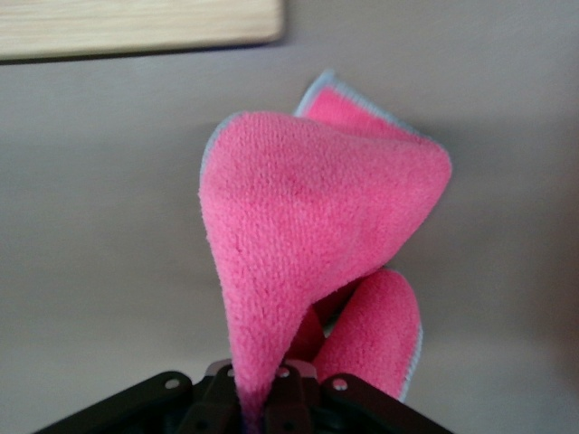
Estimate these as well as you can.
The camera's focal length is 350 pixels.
Q1. Taking 5 in as the threshold, is point column 216, row 307 beyond it from the camera? Answer yes or no.
A1. yes

Q2. Taking 3.2 in as the threshold, is point column 86, row 58 beyond it from the camera? Answer yes or no.
A2. yes

Q3. Taking 3.4 in as the threshold, is the cloth near column 308, row 208 beyond it from the camera? Answer yes or no.
A3. yes

Q4. Taking 4.9 in as the threshold, is point column 158, row 269 beyond it from the camera? Answer yes or no.
A4. yes

Q5. Taking 12 in as the threshold, is point column 290, row 157 beyond it from the camera? Answer yes or no.
A5. no

Q6. Taking 10 in as the threshold, is point column 422, row 77 beyond it from the camera? Answer yes or no.
A6. no

Q7. So how far away from us is point column 194, row 376 in this picture (inches)? A rough figure will do.
A7. ~10 in

Q8. Point column 330, row 297 is how far from the camera (inches)? A rough figure will do.
A8. ~8 in

